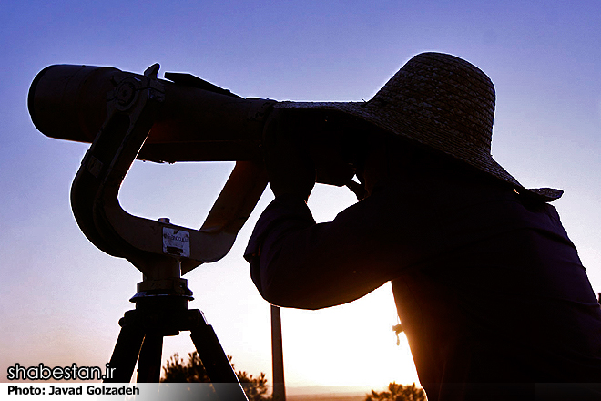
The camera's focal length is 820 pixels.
The true length of the wide-brimmed straw hat near (436, 113), not its pixel size, is 0.382 m.
Of the large telescope near (168, 138) and the hat brim near (416, 137), the more remote from the camera is the large telescope.
The wide-brimmed straw hat near (436, 113) lies at roughly 1.049 m from the camera.
The estimated width of the telescope tube near (173, 123) is 0.137 m.
The longest visible dimension of the hat brim near (416, 137) is 0.366 m.
Measured from the camera, the telescope tube near (173, 123) is 1.345 m away.
